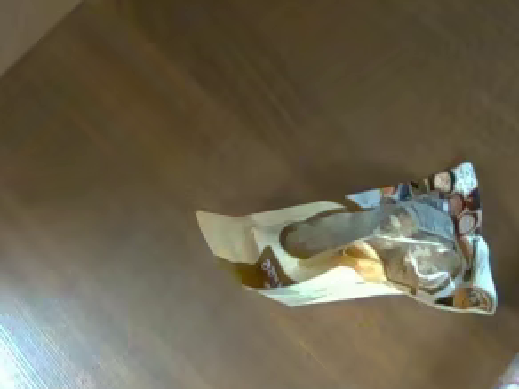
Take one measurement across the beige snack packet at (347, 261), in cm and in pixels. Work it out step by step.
Physical span: about 17.3 cm
Opposite edges: (243, 281), (481, 237)
Span in pixels = sqrt((481 - 243)^2 + (281 - 237)^2) = 242 px
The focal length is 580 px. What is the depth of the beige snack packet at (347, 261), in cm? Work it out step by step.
Depth = focal length * physical span / span in pixels = 580 * 17.3 / 242 = 41.5 cm
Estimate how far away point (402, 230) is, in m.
0.408
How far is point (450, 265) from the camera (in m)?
0.399
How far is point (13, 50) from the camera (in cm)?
51.3
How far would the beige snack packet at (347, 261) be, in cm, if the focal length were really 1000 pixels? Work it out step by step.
Depth = focal length * physical span / span in pixels = 1000 * 17.3 / 242 = 71.5 cm
